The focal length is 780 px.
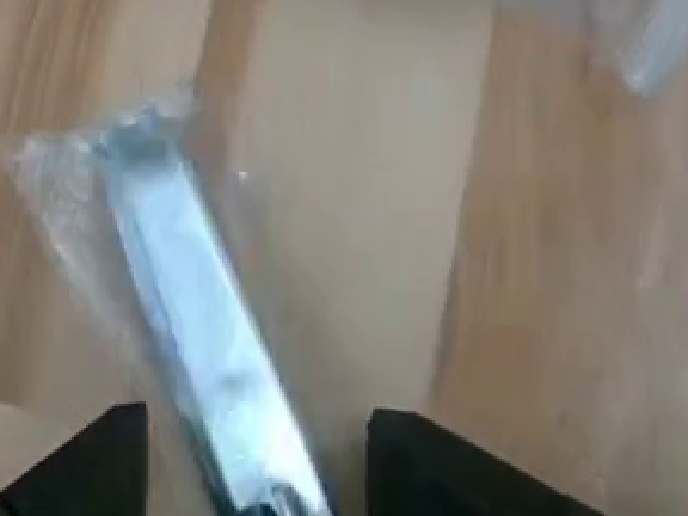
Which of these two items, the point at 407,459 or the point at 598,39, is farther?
the point at 598,39

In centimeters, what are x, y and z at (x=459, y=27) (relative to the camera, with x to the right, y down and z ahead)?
(1.6, -3.4, 12.2)

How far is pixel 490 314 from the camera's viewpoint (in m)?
0.11

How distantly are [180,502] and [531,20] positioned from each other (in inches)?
3.42

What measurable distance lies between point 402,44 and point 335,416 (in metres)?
0.06

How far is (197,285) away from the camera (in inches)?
4.53

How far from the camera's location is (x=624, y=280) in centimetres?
11.3

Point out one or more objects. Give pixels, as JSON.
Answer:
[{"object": "clear wrap", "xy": [199, 354]}]

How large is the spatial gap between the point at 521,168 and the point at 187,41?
2.17 inches

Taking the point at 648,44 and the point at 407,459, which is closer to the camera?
the point at 407,459

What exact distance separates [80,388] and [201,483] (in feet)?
0.08

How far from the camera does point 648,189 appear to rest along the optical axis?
115 millimetres

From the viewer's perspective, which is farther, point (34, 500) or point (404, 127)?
point (404, 127)

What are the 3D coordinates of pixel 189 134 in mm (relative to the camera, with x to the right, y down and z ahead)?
(-25, -20, 122)

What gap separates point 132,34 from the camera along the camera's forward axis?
0.416 feet

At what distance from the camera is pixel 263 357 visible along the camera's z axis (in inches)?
4.44

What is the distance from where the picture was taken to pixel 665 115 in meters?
0.12

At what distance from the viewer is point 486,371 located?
0.11 m
